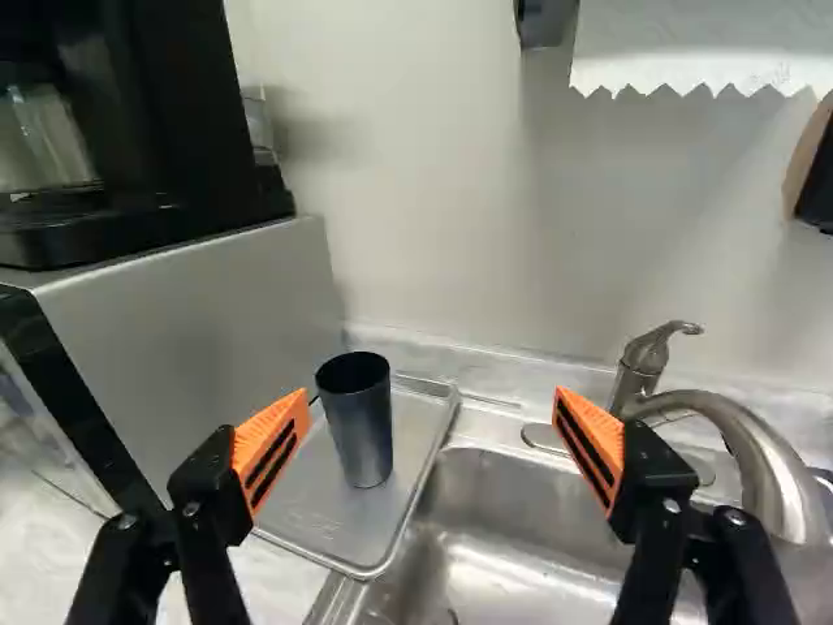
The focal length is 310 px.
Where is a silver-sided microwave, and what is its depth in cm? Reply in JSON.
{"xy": [197, 353], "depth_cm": 31.4}
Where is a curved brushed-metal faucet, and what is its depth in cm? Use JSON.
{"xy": [762, 456], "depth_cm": 22.4}
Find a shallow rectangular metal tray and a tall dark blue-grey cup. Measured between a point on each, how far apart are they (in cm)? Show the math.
Shallow rectangular metal tray: pixel (306, 522), depth: about 37.0 cm
Tall dark blue-grey cup: pixel (358, 419), depth: about 35.2 cm
Offset across the image: about 14.6 cm
Depth offset = 37.0 - 35.2 = 1.8 cm
Total distance = sqrt(offset across the image^2 + depth offset^2) = sqrt(14.6^2 + 1.8^2) = 14.7 cm
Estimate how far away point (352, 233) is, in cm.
55.7
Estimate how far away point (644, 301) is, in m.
0.457
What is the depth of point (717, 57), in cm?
20.3
